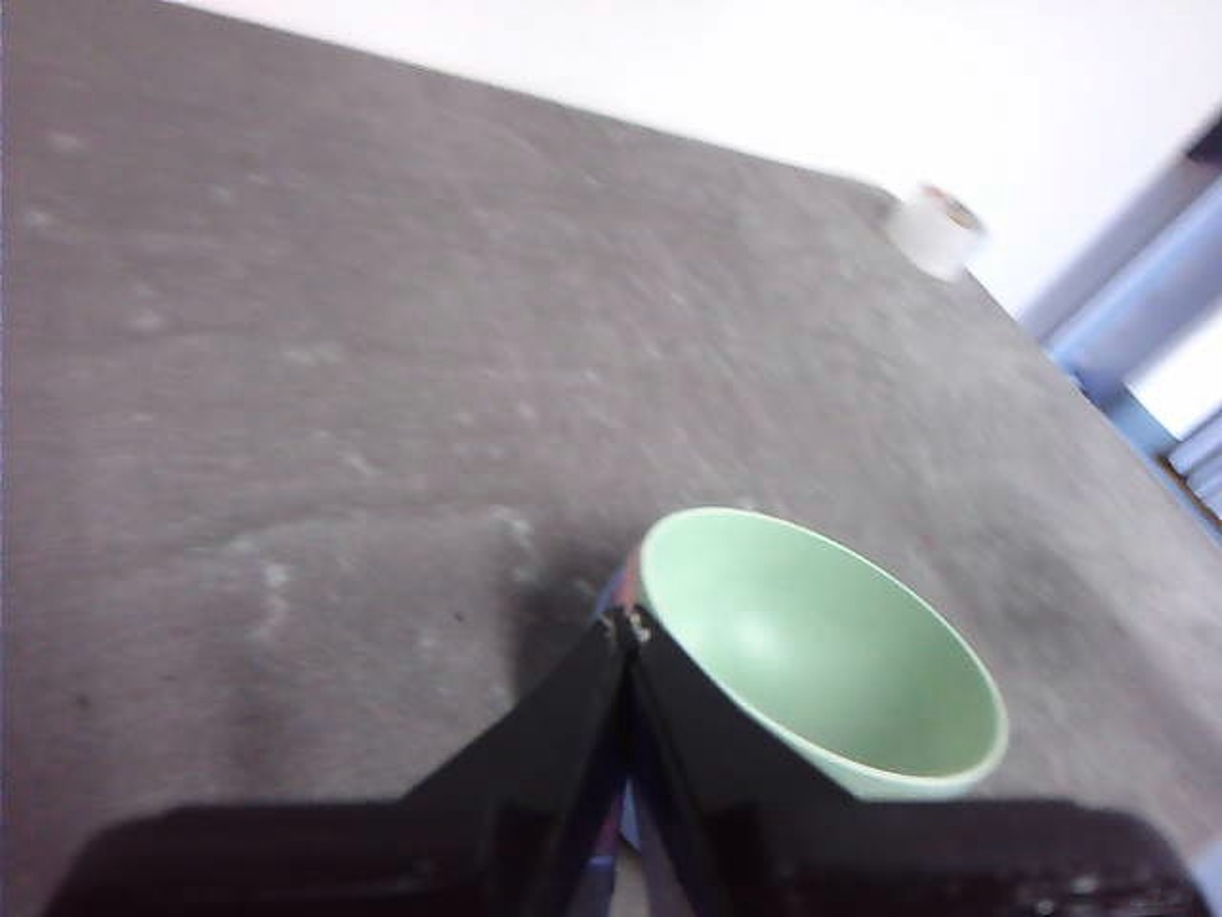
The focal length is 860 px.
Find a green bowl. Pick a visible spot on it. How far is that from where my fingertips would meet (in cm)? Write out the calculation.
Where the fingertips would meet: pixel (624, 634), depth ≈ 13.3 cm
Green bowl: pixel (821, 644), depth ≈ 40.9 cm
Forward = object depth - fingertip depth = 40.9 - 13.3 = 27.6 cm
Right of the fingertips ≈ 9.3 cm
Down from the fingertips ≈ 6.0 cm
Distance = √(forward² + right² + down²) = √(27.6² + 9.3² + 6.0²) = 29.7 cm
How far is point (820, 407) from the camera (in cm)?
69.5
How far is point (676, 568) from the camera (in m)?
0.377
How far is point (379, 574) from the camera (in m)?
0.393
